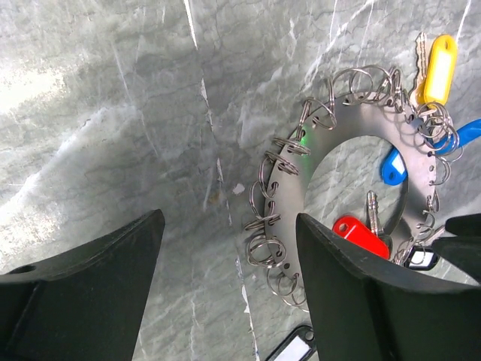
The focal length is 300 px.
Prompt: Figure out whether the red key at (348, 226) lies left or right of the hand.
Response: Right

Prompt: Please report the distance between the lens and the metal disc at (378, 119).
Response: About 0.190 metres

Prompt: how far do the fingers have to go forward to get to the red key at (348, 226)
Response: About 0.025 metres

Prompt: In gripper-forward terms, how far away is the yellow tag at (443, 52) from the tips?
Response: About 0.111 metres

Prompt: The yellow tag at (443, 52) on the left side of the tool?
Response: No

